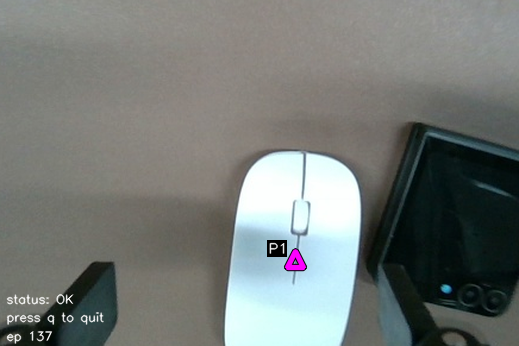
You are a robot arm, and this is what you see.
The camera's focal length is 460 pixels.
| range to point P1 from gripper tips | 4 centimetres |
